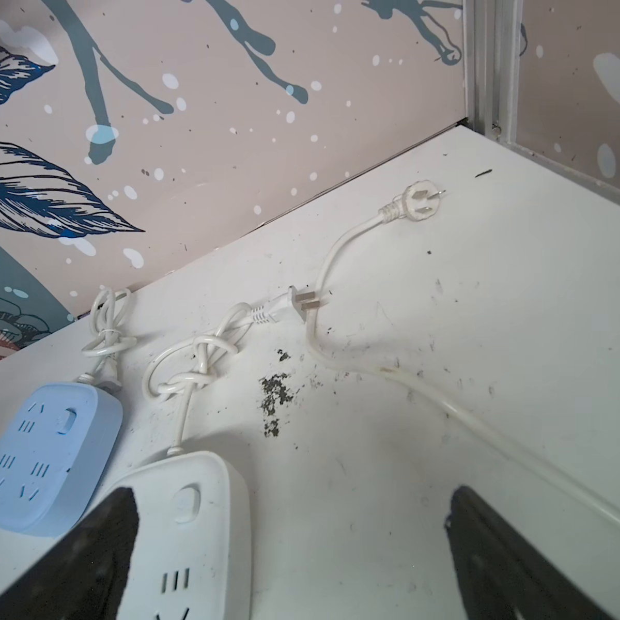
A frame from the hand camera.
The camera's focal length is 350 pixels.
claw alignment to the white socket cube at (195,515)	5 centimeters to the left / 9 centimeters down
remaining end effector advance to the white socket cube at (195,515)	6 centimeters
